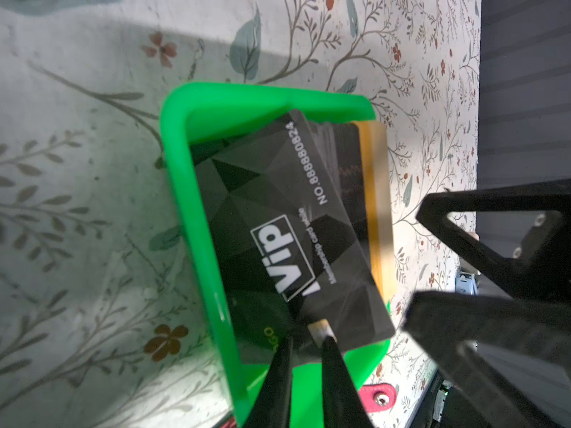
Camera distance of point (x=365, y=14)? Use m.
About 0.171 metres.

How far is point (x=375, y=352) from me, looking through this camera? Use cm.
About 13.0 centimetres from the camera.

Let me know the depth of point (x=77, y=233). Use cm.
8.0 centimetres from the camera.

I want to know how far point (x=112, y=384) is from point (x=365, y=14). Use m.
About 0.239 metres.

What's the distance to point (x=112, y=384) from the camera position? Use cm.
Close to 8.8 centimetres.

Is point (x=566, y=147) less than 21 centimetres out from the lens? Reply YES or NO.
NO

